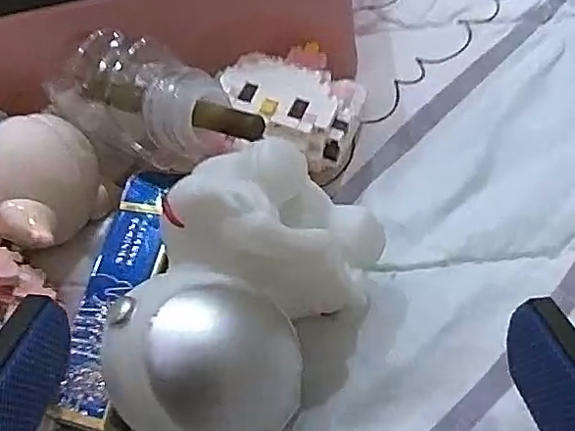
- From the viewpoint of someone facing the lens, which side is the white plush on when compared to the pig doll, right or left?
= left
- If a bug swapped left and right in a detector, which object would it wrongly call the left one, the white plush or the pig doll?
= the white plush
